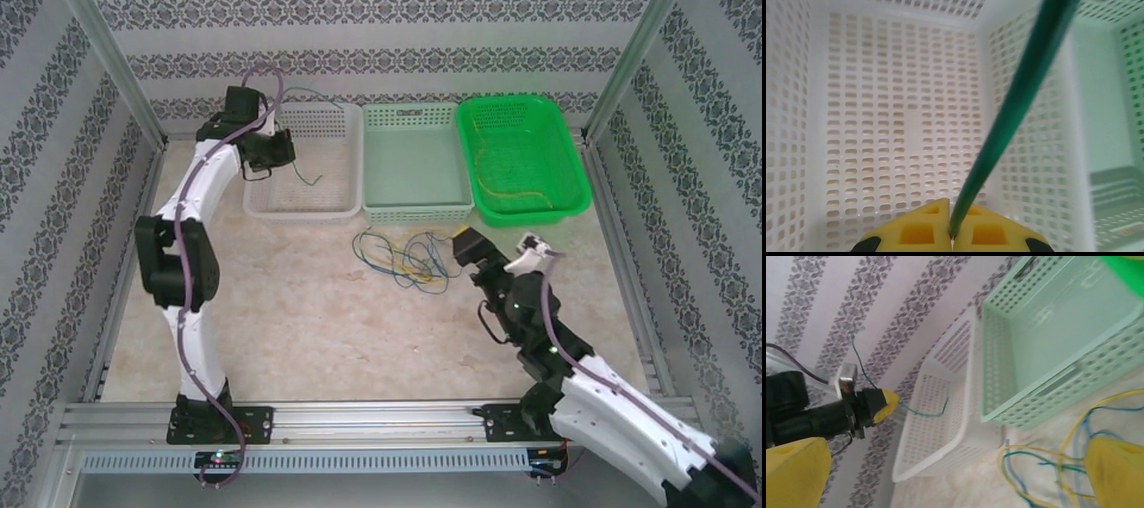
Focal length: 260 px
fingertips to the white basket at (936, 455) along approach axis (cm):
22.3
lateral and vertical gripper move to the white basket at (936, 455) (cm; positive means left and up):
3.0, -24.5
